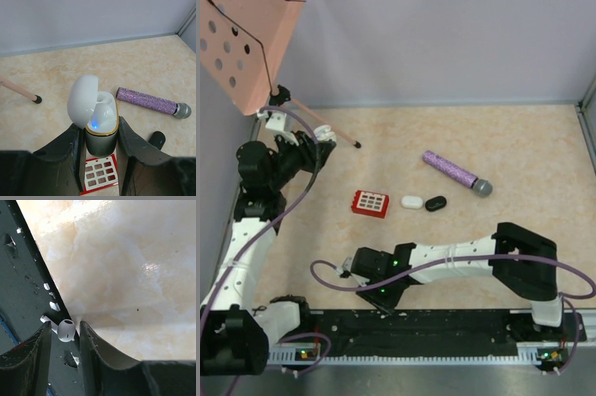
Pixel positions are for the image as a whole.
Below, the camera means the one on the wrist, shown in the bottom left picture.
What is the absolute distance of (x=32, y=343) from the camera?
0.088m

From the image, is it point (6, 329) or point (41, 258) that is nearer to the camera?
point (41, 258)

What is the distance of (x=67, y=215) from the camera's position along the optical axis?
10.8 centimetres

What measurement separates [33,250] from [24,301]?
46mm

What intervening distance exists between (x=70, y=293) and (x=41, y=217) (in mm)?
57

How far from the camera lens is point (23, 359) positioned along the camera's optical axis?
6.5cm

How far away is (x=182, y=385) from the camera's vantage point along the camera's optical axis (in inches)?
1.34

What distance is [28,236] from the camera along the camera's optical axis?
0.387 ft

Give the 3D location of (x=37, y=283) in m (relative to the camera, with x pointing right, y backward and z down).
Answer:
(-0.047, -0.133, -0.011)

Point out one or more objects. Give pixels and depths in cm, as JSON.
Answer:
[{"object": "white earbud", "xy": [66, 329], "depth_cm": 14.6}]

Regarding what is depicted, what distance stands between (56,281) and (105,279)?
0.037m

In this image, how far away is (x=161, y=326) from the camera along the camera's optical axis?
0.141m

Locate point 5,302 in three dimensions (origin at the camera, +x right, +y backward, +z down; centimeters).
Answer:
(-8.1, -14.4, 0.4)

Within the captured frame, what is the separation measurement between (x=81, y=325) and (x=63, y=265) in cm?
4.5

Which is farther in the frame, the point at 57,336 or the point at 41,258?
the point at 57,336

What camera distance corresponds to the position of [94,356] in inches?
3.09

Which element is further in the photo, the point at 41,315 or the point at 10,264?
the point at 41,315

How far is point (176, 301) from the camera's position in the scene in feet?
0.423
